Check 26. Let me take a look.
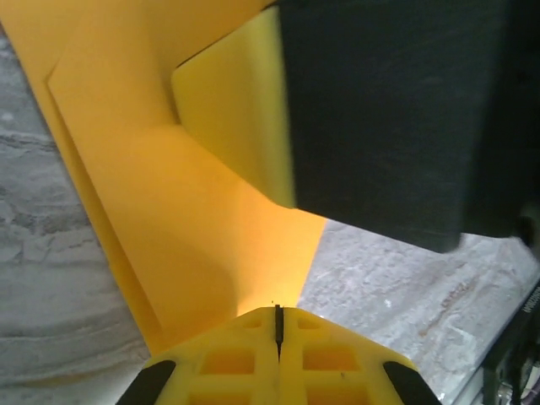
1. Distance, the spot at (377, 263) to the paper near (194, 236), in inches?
around 3.6 inches
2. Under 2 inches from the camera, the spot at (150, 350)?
no
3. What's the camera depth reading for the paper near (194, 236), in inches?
around 3.7 inches
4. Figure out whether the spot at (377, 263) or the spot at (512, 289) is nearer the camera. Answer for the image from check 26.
the spot at (377, 263)
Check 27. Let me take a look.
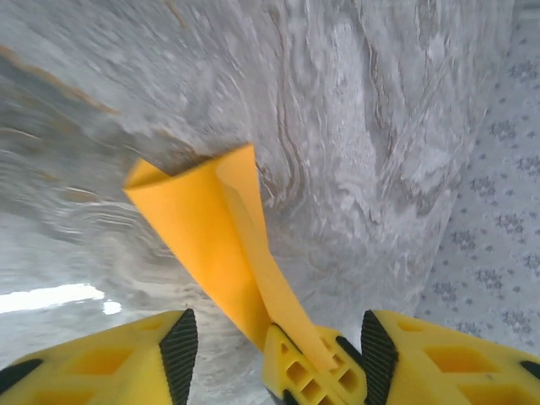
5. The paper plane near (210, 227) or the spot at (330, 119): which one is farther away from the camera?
the spot at (330, 119)
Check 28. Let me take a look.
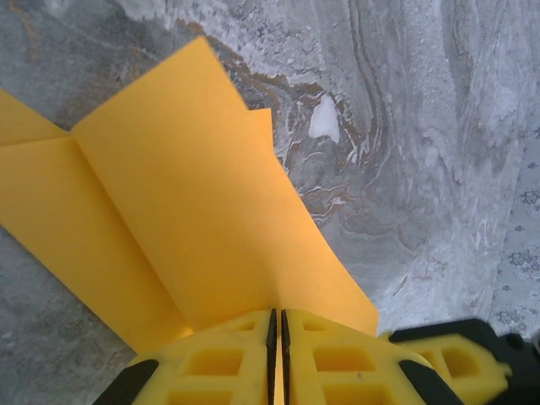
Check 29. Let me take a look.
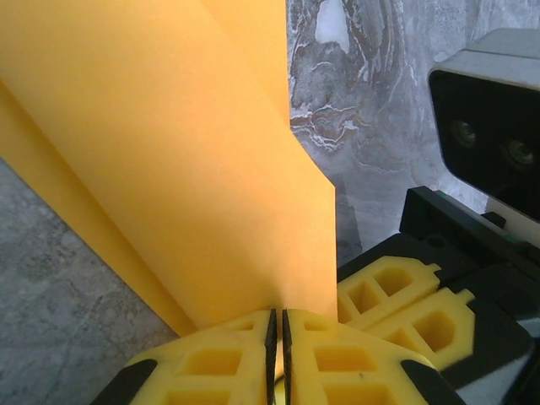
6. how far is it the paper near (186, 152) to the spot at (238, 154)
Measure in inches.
around 0.5 inches
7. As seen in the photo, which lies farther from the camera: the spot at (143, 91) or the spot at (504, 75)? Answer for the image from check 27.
the spot at (504, 75)
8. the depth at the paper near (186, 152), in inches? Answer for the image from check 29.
around 2.5 inches
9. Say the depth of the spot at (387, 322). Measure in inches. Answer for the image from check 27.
around 3.1 inches
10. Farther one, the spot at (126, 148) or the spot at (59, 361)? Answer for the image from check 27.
the spot at (126, 148)
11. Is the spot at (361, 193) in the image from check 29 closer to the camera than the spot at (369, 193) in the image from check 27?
yes
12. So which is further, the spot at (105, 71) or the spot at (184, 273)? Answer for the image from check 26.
the spot at (184, 273)
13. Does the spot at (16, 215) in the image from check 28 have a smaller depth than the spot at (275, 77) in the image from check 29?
yes
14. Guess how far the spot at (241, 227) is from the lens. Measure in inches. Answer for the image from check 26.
around 4.1 inches
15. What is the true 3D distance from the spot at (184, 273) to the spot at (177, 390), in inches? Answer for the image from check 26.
around 1.7 inches
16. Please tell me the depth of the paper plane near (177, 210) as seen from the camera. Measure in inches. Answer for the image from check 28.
around 3.0 inches
